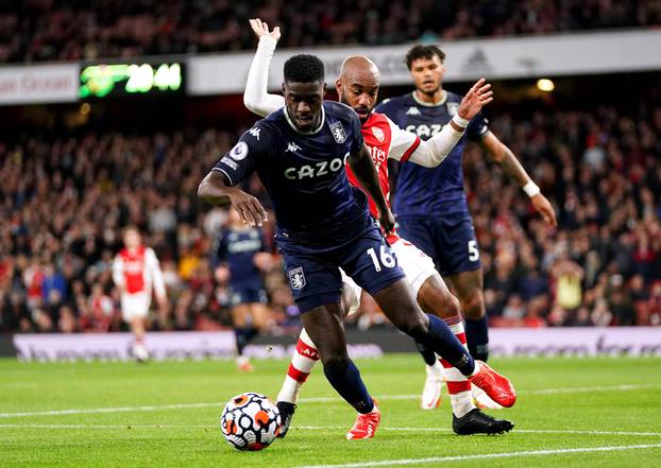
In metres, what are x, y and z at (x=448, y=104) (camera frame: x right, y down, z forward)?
(1.00, -1.10, 10.73)

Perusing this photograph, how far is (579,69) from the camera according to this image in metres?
26.9

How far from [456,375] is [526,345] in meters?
13.3

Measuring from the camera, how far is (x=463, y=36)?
27.6m

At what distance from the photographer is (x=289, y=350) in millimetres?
22875

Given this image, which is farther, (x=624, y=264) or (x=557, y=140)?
(x=557, y=140)

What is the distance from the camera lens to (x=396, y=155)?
8867 millimetres

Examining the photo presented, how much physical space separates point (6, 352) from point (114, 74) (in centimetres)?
698

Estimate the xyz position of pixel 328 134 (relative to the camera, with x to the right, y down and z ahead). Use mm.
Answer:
(-10, -598, 7598)

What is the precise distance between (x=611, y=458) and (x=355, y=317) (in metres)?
16.5

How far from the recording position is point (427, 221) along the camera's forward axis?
1074 centimetres

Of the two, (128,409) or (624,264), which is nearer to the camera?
(128,409)

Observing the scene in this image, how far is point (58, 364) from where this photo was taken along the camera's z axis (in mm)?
22156

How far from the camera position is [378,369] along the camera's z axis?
57.6 ft

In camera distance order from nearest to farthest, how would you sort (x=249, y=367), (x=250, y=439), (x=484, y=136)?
(x=250, y=439), (x=484, y=136), (x=249, y=367)

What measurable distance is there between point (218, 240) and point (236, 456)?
39.8 feet

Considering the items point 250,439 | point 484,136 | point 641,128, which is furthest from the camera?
point 641,128

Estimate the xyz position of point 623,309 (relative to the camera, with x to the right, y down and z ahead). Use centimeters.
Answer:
(480, 124, 2080)

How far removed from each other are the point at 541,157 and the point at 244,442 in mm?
19805

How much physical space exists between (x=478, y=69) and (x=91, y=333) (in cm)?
983

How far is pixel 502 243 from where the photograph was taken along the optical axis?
75.7ft

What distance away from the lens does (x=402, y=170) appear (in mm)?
10906

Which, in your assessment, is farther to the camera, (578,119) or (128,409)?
(578,119)
